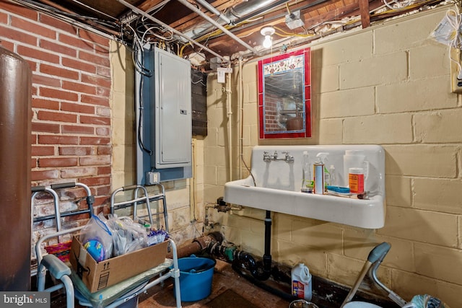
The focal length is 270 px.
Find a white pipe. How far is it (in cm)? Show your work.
Position in the image: (240, 116)
Edge pixels: (240, 57), (240, 178)
Span in the image = 178 − 57 = 121 px
Physical span ≈ 79.3 cm
Depth = focal length × physical span / span in the image = 270 × 79.3 / 121 = 177.0 cm
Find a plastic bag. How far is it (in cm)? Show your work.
Position in the image: (97, 239)
Edge pixels: (92, 215), (102, 260)
Span in the image = √((102 − 92)² + (260 − 215)²) = 46 px
Physical span ≈ 17.8 cm
Depth = focal length × physical span / span in the image = 270 × 17.8 / 46 = 104.5 cm
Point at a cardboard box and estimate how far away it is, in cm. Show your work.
Position in the image: (113, 265)
Edge pixels: (72, 268), (164, 258)
Span in the image = √((164 − 72)² + (268 − 258)²) = 93 px
Physical span ≈ 35.1 cm
Depth = focal length × physical span / span in the image = 270 × 35.1 / 93 = 101.9 cm
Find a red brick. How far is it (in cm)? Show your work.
Position in the image: (32, 27)
Edge pixels: (11, 20), (55, 35)
Span in the image = √((55 − 11)² + (35 − 20)²) = 46 px
Physical span ≈ 20.4 cm
Depth = focal length × physical span / span in the image = 270 × 20.4 / 46 = 119.7 cm
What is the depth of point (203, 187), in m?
2.005
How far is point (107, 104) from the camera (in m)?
1.437
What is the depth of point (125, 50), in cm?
150.9
